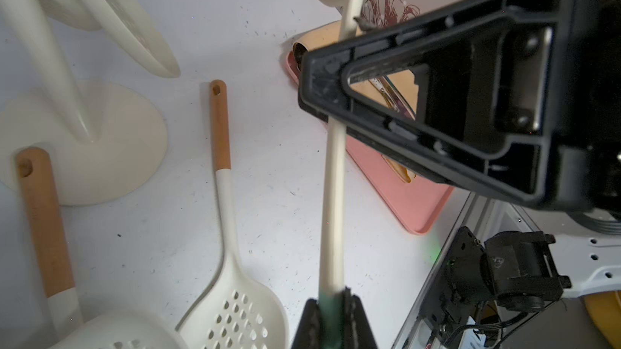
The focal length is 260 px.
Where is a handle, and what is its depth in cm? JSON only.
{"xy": [33, 159], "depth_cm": 22.6}
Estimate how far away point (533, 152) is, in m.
0.073
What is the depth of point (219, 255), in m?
0.283
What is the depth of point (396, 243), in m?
0.404
